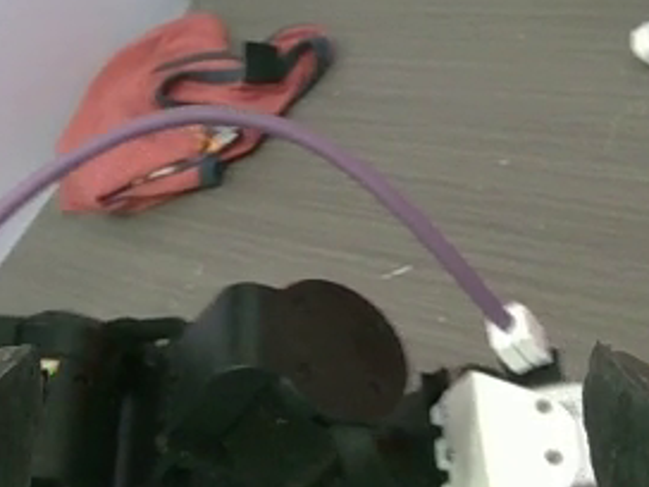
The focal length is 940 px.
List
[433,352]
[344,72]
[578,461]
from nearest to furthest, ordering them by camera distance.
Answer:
1. [578,461]
2. [433,352]
3. [344,72]

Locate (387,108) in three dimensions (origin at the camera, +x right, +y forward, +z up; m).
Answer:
(0.056, 0.828, 0.118)

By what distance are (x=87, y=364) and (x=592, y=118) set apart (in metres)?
0.500

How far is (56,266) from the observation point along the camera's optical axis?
2.912ft

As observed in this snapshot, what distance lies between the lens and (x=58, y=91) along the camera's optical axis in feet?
3.330

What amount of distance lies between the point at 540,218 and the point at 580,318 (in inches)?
3.70

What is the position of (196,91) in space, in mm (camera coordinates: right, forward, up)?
(-120, 885, 142)

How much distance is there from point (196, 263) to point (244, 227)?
0.051 meters

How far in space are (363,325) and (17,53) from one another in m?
0.756

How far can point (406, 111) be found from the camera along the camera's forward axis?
815mm

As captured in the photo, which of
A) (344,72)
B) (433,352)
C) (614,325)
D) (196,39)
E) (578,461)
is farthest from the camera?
(196,39)

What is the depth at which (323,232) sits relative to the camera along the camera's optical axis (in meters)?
0.769

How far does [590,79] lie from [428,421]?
1.438ft

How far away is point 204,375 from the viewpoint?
0.306 meters

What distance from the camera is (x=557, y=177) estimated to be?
0.701 meters

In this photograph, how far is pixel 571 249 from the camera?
65.8cm

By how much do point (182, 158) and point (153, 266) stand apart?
101 millimetres

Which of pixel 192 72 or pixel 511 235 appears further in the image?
pixel 192 72

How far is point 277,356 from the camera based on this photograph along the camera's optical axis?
0.300 m

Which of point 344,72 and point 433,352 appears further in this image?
point 344,72

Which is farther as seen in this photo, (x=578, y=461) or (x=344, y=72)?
(x=344, y=72)

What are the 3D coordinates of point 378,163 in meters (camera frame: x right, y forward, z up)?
(0.045, 0.789, 0.067)

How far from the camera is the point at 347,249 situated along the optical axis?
2.447 ft
